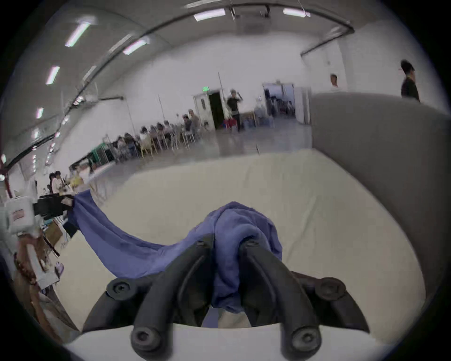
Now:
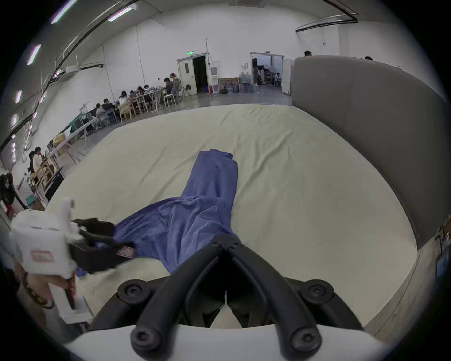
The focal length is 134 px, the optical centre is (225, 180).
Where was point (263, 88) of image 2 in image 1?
[278, 119]
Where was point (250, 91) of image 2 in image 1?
[266, 123]
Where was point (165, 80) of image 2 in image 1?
[184, 117]
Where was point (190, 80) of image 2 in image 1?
[208, 117]
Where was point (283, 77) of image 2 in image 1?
[296, 105]
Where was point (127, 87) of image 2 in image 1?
[146, 120]
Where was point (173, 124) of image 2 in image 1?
[193, 185]
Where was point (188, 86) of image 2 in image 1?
[206, 123]
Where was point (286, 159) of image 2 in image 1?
[312, 246]
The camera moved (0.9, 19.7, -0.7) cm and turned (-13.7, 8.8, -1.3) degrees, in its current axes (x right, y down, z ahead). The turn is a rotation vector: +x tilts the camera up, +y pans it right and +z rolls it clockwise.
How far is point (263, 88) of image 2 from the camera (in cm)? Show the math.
Same point in image 1: (278, 119)
Lens distortion: too large to triangulate
Depth ~ 619.1 cm
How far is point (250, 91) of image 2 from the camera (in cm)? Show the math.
Same point in image 1: (266, 123)
Lens distortion: too large to triangulate
Depth ~ 518.8 cm
